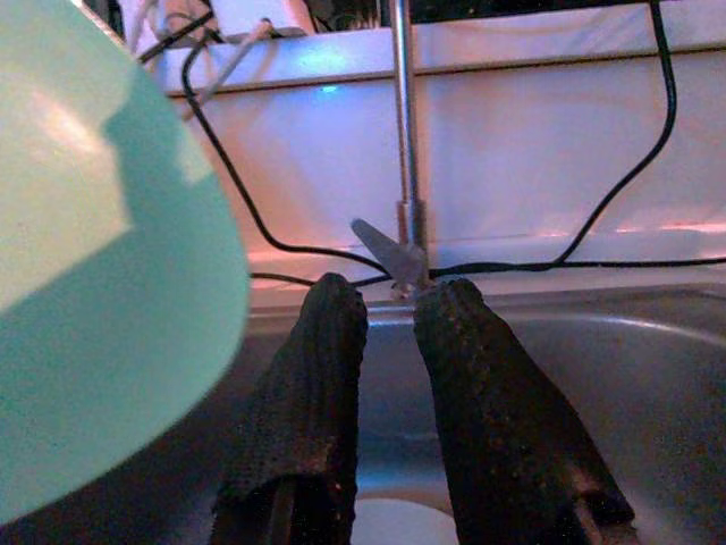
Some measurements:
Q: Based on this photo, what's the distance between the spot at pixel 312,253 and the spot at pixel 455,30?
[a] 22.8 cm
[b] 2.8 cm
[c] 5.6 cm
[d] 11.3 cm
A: a
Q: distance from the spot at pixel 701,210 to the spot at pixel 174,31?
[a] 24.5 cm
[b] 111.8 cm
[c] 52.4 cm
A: c
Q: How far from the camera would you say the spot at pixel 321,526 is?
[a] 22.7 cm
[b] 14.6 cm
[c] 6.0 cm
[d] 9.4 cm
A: c
